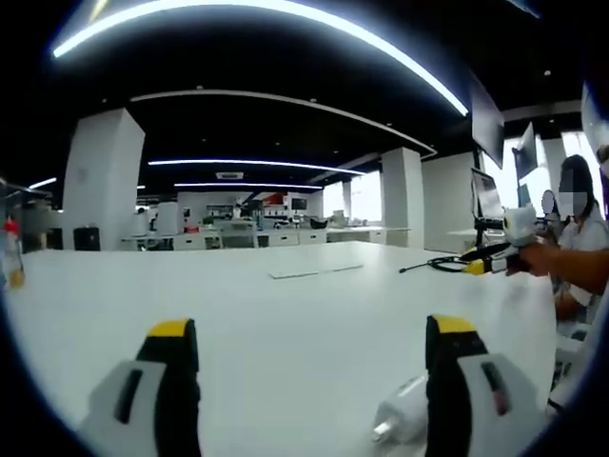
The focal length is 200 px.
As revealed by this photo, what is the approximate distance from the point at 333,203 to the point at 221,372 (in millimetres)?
6225

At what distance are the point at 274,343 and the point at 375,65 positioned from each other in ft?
9.521

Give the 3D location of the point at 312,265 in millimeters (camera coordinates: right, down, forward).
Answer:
(12, 126, 675)

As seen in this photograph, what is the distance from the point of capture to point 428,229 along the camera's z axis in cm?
521.5

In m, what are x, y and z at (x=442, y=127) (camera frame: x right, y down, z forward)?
(2.792, -2.122, 3.127)

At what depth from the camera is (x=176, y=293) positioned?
348 millimetres

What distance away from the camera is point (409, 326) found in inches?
9.22

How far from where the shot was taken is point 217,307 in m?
0.308

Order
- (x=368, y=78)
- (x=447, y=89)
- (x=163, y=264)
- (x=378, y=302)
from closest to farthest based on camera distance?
(x=378, y=302) < (x=163, y=264) < (x=447, y=89) < (x=368, y=78)

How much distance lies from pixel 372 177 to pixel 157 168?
6.612m

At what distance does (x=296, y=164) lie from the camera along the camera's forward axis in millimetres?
5335

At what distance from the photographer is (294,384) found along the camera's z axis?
14.4cm

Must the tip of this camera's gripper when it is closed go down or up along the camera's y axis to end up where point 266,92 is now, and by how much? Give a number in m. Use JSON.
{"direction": "up", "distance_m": 1.989}

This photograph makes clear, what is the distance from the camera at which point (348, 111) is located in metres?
2.961

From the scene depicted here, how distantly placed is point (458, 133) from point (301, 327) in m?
5.028

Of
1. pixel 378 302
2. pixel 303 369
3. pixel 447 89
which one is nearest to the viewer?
pixel 303 369

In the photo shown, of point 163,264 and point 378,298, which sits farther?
point 163,264

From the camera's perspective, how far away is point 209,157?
4538mm

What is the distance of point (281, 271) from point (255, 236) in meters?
1.629

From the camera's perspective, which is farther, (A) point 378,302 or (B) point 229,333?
(A) point 378,302

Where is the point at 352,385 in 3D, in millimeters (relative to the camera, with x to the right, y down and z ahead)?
(40, 143, 139)

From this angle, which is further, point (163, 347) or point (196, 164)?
point (196, 164)

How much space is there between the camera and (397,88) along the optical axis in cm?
225.7

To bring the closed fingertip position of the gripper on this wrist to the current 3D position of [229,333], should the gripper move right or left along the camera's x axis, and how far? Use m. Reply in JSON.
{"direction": "left", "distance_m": 0.105}

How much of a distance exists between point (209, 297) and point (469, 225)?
5642 mm

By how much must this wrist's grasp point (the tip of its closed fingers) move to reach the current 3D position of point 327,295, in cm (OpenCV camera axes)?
(4.0, 8.5, 26.2)

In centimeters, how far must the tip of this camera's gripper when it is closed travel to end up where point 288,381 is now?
9.8
